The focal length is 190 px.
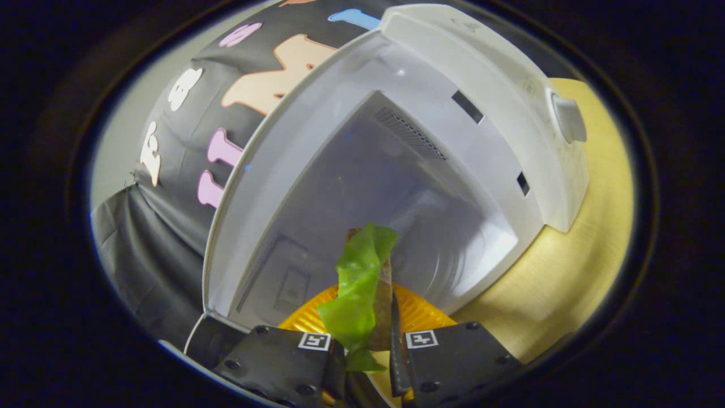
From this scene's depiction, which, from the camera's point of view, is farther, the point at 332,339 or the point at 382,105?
the point at 382,105

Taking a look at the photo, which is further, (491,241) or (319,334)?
(491,241)

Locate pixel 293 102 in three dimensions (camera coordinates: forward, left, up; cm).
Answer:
(6.8, 3.3, 5.7)

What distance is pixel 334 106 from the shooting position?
7.3 centimetres

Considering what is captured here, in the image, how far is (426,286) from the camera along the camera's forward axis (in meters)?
0.18

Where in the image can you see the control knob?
[569,117]

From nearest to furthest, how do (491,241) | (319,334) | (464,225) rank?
(319,334) → (491,241) → (464,225)

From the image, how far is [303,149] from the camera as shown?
8.0 centimetres

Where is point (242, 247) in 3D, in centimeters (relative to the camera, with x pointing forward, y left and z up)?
(9.7, 7.9, -3.0)

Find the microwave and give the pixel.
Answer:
(487, 84)

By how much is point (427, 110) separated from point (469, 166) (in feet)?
0.16

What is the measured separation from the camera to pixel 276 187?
8.6cm

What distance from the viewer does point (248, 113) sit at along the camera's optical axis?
0.39 meters

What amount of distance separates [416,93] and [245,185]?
0.348 ft

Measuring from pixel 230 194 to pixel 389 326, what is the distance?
0.12 metres

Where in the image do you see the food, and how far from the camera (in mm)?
[357, 288], 92 mm

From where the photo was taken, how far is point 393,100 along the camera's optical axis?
7.7cm

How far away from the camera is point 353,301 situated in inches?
3.35

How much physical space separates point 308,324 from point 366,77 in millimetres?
148

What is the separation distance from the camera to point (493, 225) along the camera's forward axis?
0.15 m
